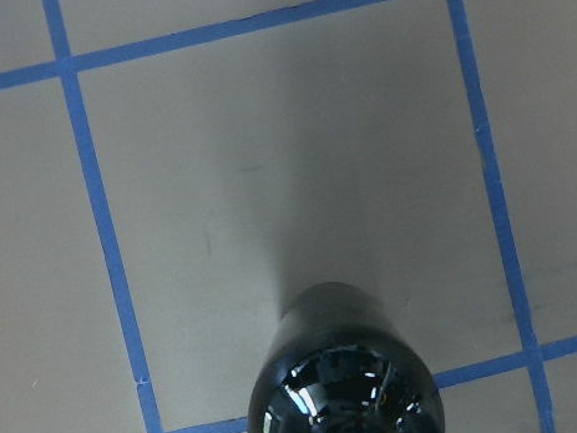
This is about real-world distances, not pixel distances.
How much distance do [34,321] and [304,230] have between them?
0.176 meters

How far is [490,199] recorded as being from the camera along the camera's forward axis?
356 mm

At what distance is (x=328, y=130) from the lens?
357mm

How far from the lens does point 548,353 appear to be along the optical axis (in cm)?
35.6

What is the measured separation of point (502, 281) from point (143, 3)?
0.916ft

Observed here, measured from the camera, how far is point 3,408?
36.2 centimetres

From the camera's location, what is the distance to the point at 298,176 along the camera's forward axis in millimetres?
357

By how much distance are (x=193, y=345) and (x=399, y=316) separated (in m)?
0.130

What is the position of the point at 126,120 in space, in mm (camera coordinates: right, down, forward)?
(-99, -58, 359)

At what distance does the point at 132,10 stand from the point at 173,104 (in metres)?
0.061

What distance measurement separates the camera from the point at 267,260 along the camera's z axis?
0.358 metres

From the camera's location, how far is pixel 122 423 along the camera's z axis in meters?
0.361

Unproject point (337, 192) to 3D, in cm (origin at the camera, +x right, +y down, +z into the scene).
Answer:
(3.0, -1.5, 35.7)

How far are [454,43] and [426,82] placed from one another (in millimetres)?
30

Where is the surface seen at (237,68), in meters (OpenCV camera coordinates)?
(-0.031, -0.090, 0.357)

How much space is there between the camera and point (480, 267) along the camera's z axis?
35.6cm

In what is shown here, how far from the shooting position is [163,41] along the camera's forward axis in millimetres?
358

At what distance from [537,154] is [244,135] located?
0.182m
